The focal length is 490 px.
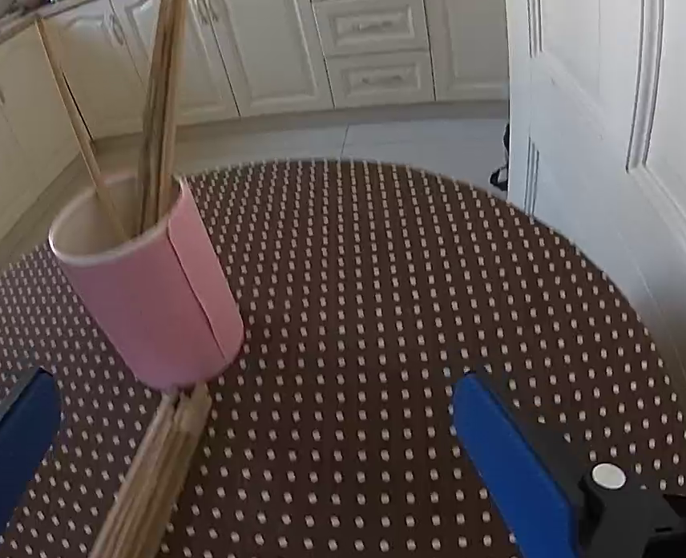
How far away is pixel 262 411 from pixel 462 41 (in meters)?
1.653

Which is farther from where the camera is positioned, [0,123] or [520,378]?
[0,123]

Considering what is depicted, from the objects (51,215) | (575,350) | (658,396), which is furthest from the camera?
(51,215)

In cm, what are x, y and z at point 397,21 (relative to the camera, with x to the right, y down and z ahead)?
(21.6, -87.8, 154.4)

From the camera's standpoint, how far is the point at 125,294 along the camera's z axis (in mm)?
223

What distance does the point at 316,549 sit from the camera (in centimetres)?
20.4

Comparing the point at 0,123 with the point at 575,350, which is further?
the point at 0,123

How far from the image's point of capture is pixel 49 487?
232 millimetres

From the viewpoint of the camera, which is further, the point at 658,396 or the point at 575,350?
the point at 575,350

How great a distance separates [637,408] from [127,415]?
0.288m

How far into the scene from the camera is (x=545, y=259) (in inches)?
12.18

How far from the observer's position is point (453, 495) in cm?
21.4

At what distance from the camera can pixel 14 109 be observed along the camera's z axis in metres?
1.539

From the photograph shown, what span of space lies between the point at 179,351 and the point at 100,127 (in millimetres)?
2145

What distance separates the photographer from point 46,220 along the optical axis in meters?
1.738

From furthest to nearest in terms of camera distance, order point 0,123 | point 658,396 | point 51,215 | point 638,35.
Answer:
point 51,215 > point 0,123 > point 638,35 > point 658,396

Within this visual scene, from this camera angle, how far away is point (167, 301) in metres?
0.235

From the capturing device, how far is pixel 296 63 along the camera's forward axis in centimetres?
170.7

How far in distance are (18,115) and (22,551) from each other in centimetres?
192.2

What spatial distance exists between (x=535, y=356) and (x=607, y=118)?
0.336m

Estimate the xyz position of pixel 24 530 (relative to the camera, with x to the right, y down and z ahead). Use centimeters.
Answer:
(-17.2, 15.0, 21.2)

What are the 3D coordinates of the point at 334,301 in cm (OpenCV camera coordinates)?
(-0.5, 1.4, 31.3)

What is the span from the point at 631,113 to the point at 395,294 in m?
0.309
